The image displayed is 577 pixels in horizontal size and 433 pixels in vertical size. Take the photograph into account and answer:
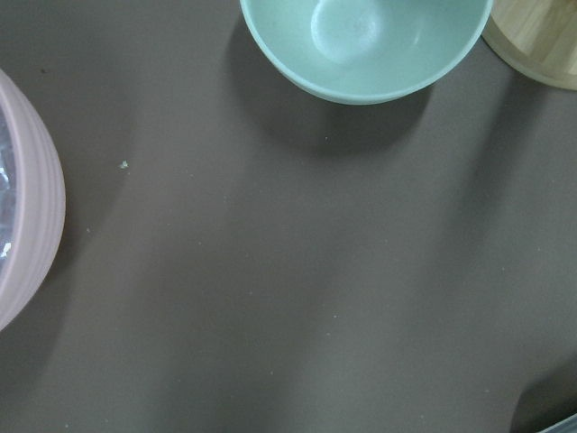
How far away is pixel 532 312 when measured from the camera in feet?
0.865

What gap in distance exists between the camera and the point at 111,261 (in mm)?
274

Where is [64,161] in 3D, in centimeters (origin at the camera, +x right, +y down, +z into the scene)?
(-15.0, -3.6, 27.8)

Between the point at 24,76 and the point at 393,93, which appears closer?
the point at 393,93

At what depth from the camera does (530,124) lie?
0.268 meters

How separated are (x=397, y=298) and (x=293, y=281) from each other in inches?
2.64

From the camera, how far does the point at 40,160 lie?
0.197 meters

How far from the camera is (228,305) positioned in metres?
0.271

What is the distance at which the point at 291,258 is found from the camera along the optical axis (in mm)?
270

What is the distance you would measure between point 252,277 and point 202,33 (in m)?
0.165

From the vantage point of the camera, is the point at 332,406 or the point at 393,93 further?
the point at 332,406

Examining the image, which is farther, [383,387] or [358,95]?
[383,387]

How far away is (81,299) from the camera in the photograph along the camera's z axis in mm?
274

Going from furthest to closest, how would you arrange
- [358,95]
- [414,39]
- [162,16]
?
[162,16], [414,39], [358,95]

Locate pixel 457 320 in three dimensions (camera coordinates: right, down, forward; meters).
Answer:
(0.107, 0.067, 0.265)

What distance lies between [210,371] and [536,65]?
0.284 metres

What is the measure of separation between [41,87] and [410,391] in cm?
31.4

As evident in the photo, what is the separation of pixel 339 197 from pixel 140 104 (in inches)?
5.75

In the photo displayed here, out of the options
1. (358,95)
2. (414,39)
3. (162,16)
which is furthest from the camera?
(162,16)

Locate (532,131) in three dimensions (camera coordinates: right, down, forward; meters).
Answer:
(0.156, -0.054, 0.268)

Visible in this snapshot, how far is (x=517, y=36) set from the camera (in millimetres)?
260

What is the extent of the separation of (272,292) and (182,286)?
59 millimetres

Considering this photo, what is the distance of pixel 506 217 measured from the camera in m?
0.266
